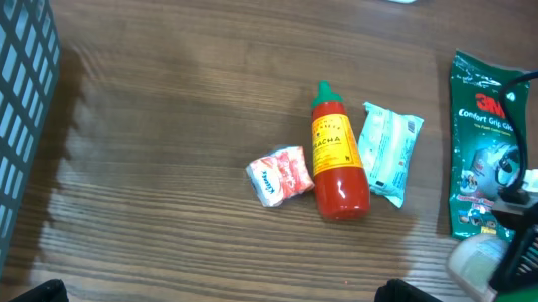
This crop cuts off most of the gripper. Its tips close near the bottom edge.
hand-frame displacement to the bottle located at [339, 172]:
Right 12.6 centimeters; down 7.9 centimeters; forward 26.2 centimeters.
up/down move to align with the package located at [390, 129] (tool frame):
Down 5.1 centimeters.
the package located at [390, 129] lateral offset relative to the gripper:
Right 21.0 centimeters.
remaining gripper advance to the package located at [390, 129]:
33.3 centimeters.
